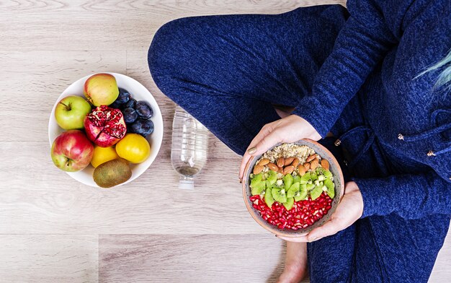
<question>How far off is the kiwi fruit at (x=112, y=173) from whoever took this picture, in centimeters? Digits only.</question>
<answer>114.5</answer>
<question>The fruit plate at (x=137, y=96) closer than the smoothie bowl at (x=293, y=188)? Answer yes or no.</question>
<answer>no</answer>
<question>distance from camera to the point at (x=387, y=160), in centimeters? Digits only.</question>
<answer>108.6</answer>
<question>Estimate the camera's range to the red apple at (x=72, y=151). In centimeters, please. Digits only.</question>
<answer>112.3</answer>
